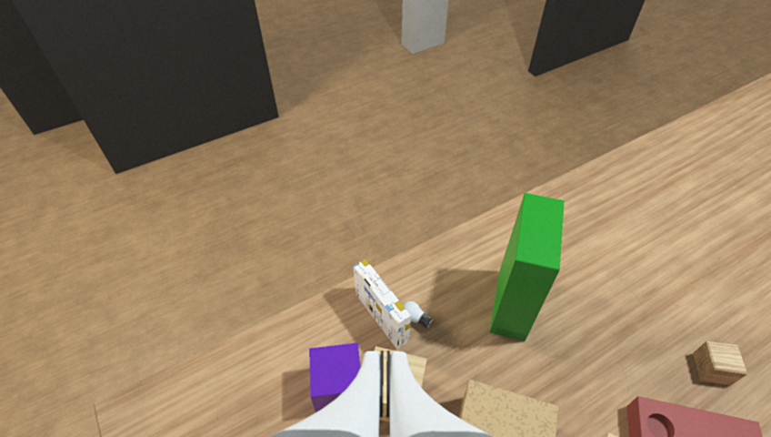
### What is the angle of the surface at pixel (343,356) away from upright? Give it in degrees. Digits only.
90

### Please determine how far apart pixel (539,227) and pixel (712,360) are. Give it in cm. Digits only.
24.2

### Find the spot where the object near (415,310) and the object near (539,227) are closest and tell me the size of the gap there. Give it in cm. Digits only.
6.6

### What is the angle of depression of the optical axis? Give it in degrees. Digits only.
50

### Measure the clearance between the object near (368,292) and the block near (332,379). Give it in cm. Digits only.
4.3

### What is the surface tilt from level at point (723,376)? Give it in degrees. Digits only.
90

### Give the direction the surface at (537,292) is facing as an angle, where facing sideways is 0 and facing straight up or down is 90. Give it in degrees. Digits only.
0

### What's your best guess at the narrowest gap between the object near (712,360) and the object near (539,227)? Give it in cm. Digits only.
18.5

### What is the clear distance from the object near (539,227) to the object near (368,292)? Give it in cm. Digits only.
9.5

